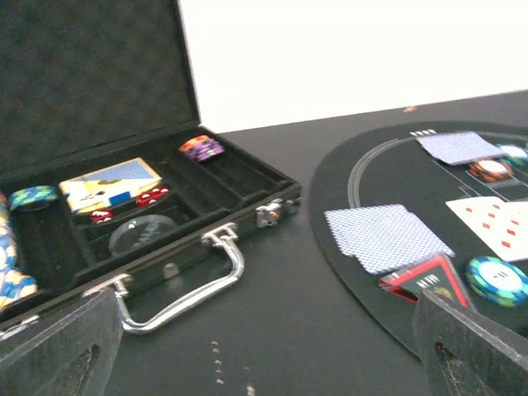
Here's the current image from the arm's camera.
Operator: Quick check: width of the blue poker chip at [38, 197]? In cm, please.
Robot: about 2.3 centimetres
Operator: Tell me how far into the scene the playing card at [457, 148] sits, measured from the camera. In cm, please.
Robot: about 43.6 centimetres
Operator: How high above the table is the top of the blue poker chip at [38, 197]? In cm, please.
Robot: about 3.9 centimetres
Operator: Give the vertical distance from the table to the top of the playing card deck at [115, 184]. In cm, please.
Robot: about 2.7 centimetres
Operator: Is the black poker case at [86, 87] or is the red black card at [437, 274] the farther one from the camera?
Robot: the black poker case
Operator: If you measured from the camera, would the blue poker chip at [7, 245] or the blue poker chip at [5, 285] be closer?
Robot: the blue poker chip at [5, 285]
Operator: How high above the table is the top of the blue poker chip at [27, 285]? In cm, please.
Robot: about 3.2 centimetres
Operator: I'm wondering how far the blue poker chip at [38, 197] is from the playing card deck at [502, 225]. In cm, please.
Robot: about 45.5 centimetres
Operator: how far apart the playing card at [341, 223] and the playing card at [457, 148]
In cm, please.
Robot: about 23.7 centimetres
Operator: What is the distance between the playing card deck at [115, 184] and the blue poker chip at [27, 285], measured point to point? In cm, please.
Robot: about 14.2 centimetres
